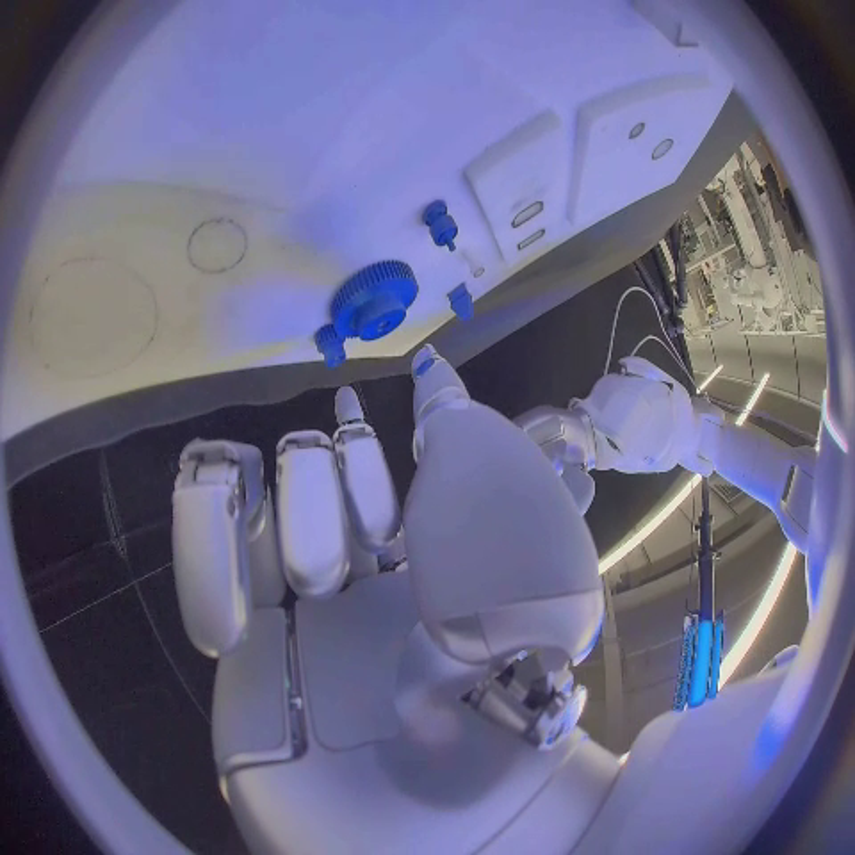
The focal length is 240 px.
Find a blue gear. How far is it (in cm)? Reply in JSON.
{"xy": [374, 301], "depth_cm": 13.9}
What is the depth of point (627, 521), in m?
0.92
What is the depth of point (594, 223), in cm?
17.2
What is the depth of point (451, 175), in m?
0.09
